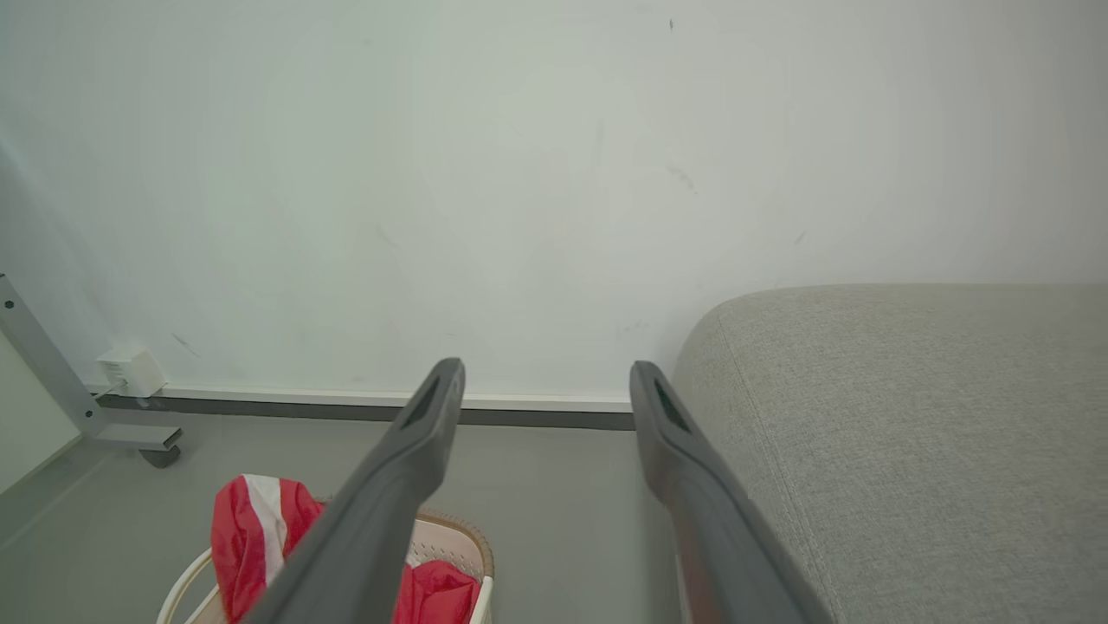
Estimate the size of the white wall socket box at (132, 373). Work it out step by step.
Physical size ≈ 10.6 cm
Edges: (120, 348), (144, 396)
Apparent size = sqrt((144 - 120)^2 + (396 - 348)^2) = 54 px
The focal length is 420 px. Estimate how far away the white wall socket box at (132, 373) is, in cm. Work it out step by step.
Depth = focal length * physical size / apparent size = 420 * 10.6 / 54 = 82.4 cm
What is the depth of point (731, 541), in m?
0.06
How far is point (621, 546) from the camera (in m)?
0.57
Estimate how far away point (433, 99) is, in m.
0.52
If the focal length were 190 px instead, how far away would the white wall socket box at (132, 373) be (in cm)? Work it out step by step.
Depth = focal length * physical size / apparent size = 190 * 10.6 / 54 = 37.3 cm
